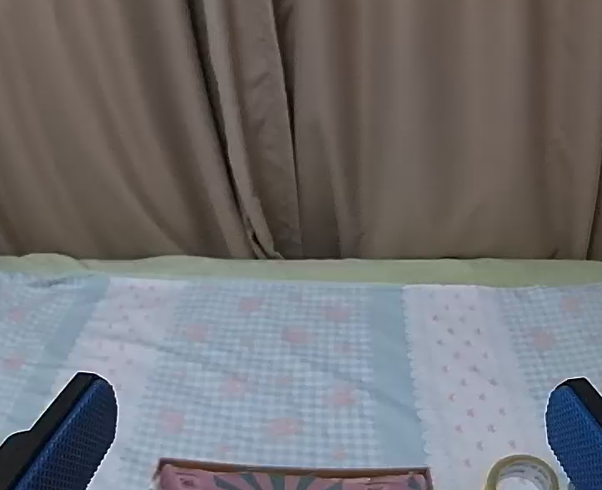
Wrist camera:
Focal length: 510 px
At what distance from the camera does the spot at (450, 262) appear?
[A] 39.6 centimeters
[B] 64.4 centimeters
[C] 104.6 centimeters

C

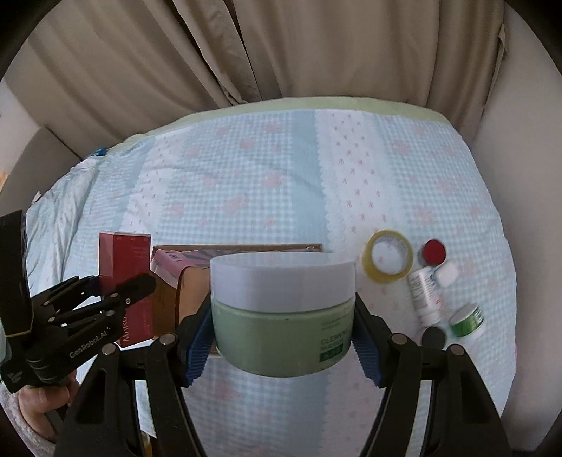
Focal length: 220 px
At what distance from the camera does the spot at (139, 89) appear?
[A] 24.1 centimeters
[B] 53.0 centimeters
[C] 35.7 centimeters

B

